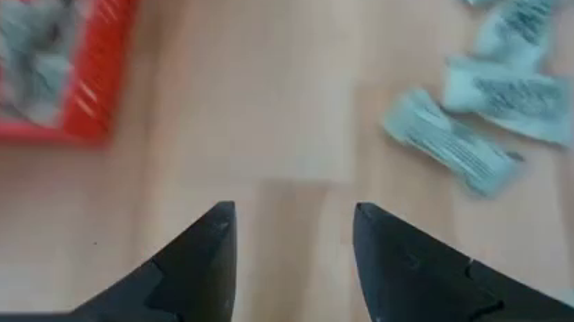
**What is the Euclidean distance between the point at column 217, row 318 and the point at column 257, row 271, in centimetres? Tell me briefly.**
My estimate is 11.7 cm.

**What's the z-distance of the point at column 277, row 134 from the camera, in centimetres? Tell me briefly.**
21.3 cm, roughly.

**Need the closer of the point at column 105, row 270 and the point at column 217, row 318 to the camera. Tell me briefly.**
The point at column 217, row 318, by the look of it.

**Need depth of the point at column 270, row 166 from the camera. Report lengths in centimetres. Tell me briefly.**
That's 20.9 cm.

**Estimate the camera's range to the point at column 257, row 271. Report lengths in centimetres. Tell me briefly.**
About 19.6 cm.

